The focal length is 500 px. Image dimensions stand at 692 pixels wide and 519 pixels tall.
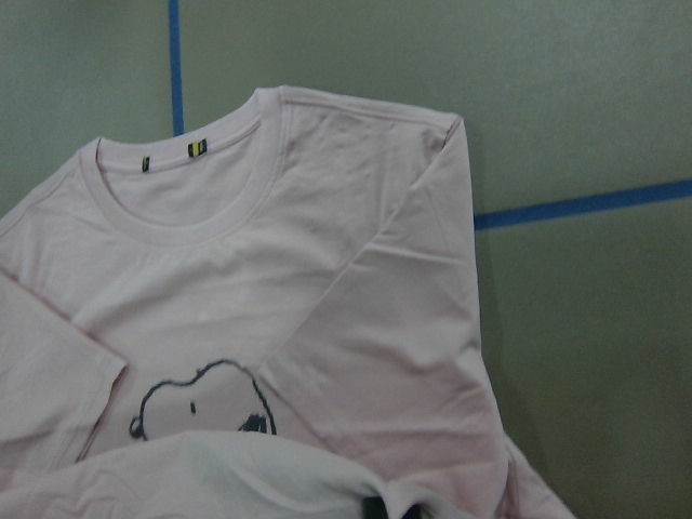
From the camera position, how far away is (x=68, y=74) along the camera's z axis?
1.471 feet

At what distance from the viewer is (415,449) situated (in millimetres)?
306

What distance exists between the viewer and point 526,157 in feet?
1.018

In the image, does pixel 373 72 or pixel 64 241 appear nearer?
pixel 373 72

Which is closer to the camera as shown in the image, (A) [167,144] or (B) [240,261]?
(B) [240,261]

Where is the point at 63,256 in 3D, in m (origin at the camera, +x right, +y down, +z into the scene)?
(-0.238, -0.001, 0.419)

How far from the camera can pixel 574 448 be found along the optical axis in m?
0.280

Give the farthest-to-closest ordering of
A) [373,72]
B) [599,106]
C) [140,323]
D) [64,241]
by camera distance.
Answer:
[64,241], [140,323], [373,72], [599,106]

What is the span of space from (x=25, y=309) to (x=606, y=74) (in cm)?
47.3

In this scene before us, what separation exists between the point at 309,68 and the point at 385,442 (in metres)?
0.267

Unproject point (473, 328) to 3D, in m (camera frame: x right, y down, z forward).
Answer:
(0.076, 0.043, 0.304)

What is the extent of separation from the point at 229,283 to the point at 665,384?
27.9 centimetres

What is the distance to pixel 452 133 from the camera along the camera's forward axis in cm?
32.2

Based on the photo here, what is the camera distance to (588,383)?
282mm

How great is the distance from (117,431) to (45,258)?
16.2 cm

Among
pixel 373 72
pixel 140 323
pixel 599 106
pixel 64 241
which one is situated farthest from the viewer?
pixel 64 241

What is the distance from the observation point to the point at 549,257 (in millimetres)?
298

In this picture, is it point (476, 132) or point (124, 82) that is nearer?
point (476, 132)

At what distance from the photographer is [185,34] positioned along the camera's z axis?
411mm

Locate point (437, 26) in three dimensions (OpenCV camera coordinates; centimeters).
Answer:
(6.1, -15.8, 34.1)

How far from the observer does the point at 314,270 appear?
1.126 ft

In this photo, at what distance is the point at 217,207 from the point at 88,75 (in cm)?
19.1

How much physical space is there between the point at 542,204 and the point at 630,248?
2.13 inches
